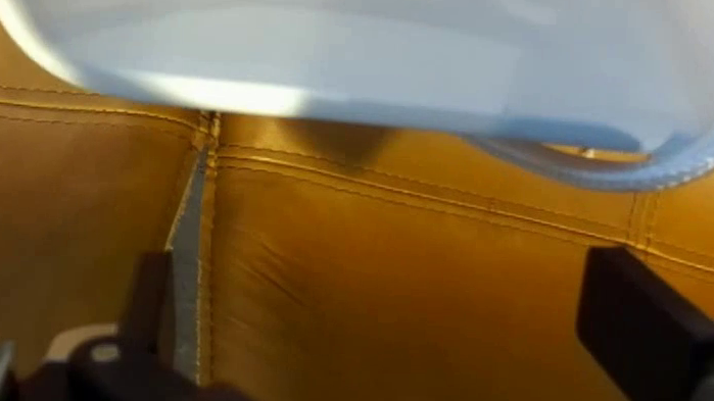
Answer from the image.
In this image, the depth of pixel (358, 19) is roughly 17 centimetres.
The distance between the lens and pixel (219, 240) is 30 centimetres.
Depth-wise, of pixel (125, 86) and pixel (98, 107), the nearer is pixel (125, 86).
Measured point to point, pixel (539, 122) and pixel (358, 19) are 5 centimetres apart.
In the real scene, pixel (125, 86) and pixel (564, 212) are separated by 27 centimetres, point to point.
Between pixel (539, 122) and pixel (564, 212), the greater distance from the camera belongs to pixel (564, 212).
